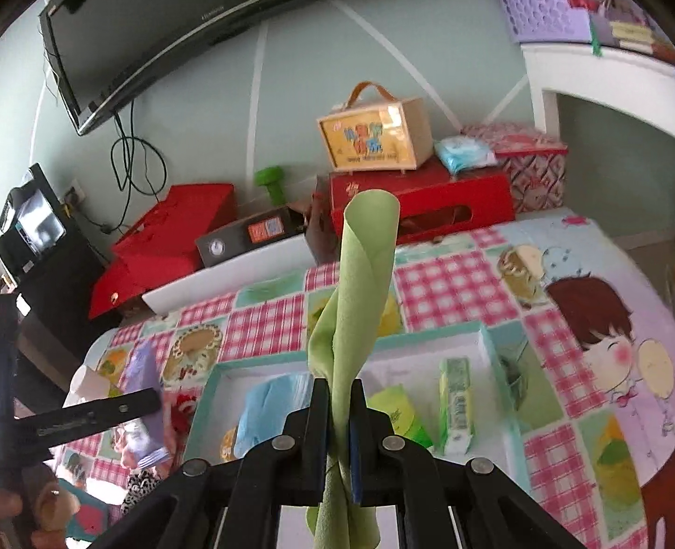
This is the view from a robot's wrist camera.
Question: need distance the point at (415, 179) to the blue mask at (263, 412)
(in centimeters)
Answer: Roughly 45.0 centimeters

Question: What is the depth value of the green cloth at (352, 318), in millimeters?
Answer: Roughly 96 millimeters

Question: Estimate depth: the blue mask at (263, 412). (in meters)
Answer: Roughly 0.225 meters

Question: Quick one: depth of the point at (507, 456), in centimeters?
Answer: Roughly 15.7 centimeters

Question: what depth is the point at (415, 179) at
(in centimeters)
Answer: Roughly 49.4 centimeters

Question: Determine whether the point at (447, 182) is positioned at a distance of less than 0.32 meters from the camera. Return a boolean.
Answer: False

